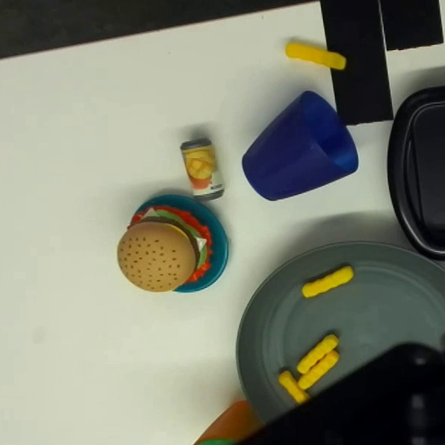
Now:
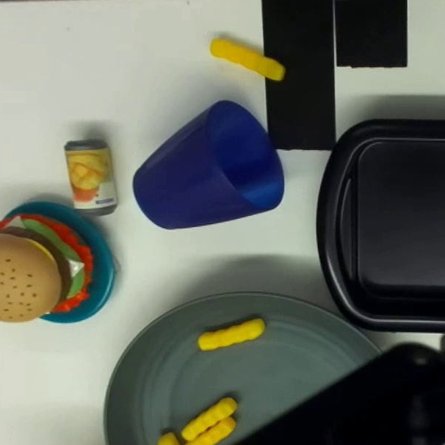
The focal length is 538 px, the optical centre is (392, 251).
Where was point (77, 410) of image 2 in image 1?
[212, 361]
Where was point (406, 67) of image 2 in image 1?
[443, 43]
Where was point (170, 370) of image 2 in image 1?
[281, 318]
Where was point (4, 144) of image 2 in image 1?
[128, 153]
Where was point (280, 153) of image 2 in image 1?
[349, 128]
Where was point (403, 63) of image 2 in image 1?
[440, 40]
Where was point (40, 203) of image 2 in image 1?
[163, 196]
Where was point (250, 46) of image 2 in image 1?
[315, 45]
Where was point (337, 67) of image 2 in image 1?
[387, 52]
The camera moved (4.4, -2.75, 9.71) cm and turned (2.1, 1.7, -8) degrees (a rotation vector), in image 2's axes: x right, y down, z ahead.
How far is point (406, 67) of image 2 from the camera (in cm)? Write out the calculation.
Match in image 1: (443, 43)
Lens distortion: small
Without the rotation = (443, 43) rotated by (-2.1, -1.7, 8) degrees = (453, 74)
Shift in x = 453 − 406 = 47 px
Pixels from centre = 453 − 392 = 61 px
Depth = (focal length × move right − pixels from centre × move ahead) ÷ shift = (538 × 4.4 − 61 × 9.71) ÷ 47 = (2367.2 − 592.31) ÷ 47 = 1774.89 ÷ 47 = 37.8 cm
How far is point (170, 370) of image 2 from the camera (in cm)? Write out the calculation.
Match in image 1: (281, 318)
Lens distortion: small
Without the rotation = (281, 318) rotated by (-2.1, -1.7, 8) degrees = (254, 321)
Shift in x = 254 − 170 = 84 px
Pixels from centre = 254 − 392 = -138 px
Depth = (focal length × move right − pixels from centre × move ahead) ÷ shift = (538 × 4.4 − (-138) × 9.71) ÷ 84 = (2367.2 − (-1339.98)) ÷ 84 = 3707.18 ÷ 84 = 44.1 cm
